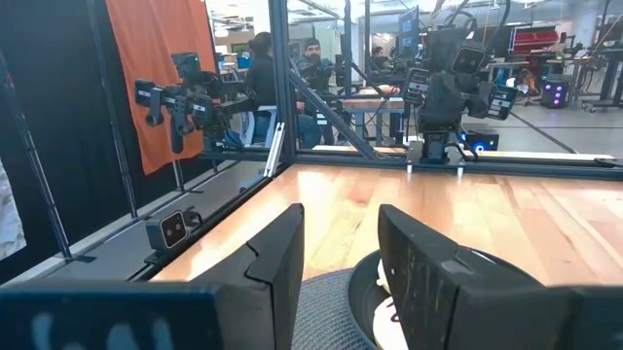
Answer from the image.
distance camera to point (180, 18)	246 centimetres
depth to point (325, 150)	84 centimetres
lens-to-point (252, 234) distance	50 centimetres
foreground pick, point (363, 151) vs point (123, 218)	point (363, 151)
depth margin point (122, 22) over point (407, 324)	193 centimetres
